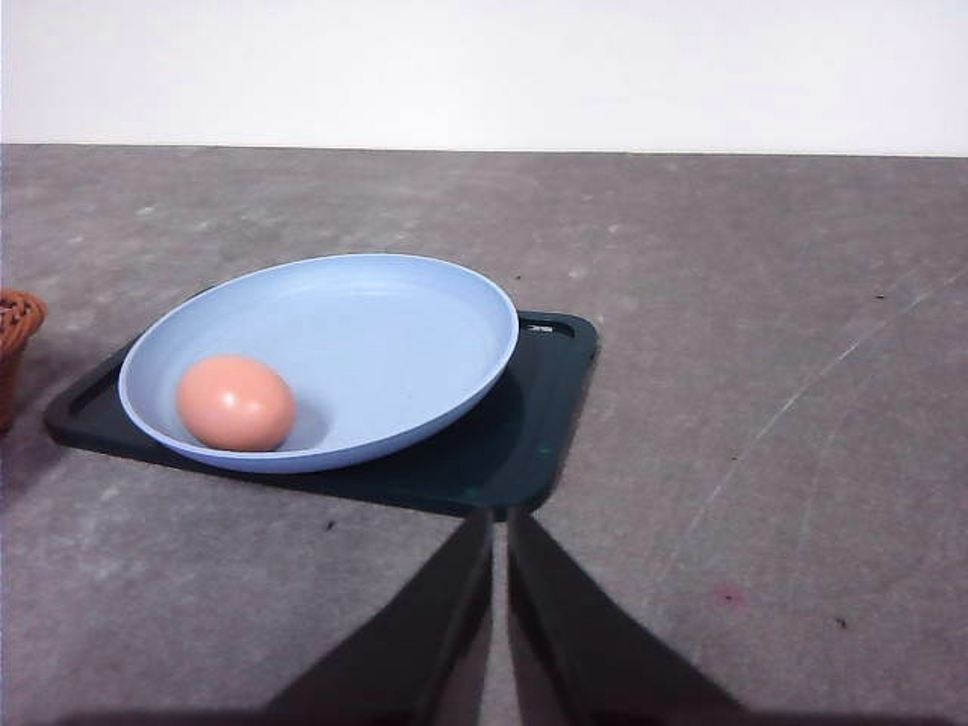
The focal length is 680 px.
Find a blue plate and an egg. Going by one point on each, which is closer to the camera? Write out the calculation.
Blue plate: pixel (387, 344), depth ≈ 39.5 cm
Egg: pixel (236, 404), depth ≈ 29.6 cm
Comparison: 29.6 < 39.5
Answer: egg
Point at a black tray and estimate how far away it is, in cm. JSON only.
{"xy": [495, 460], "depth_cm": 31.0}
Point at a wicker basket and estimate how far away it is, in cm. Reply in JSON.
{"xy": [21, 309], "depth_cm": 33.9}
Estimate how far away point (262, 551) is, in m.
0.279
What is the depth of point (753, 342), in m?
0.390
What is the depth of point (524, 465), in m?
0.306
